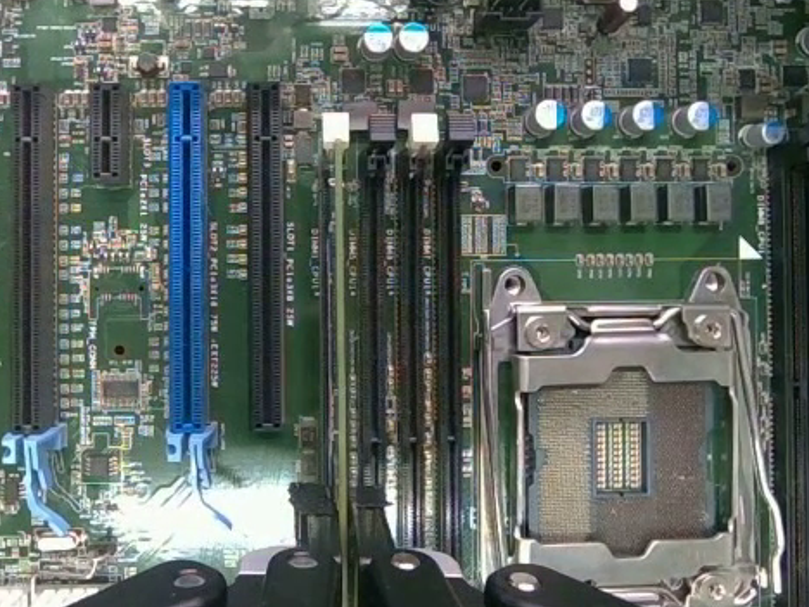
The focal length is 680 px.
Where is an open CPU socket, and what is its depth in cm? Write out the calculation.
Location: (619, 438)
Endpoints: (481, 454), (762, 451)
Span in the image = √((762 − 481)² + (454 − 451)²) = 281 px
Physical span ≈ 7.6 cm
Depth = focal length × physical span ÷ span in the image = 680 × 7.6 ÷ 281 = 18.4 cm
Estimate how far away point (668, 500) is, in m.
0.182
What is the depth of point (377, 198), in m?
0.182
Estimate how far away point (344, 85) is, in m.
0.185
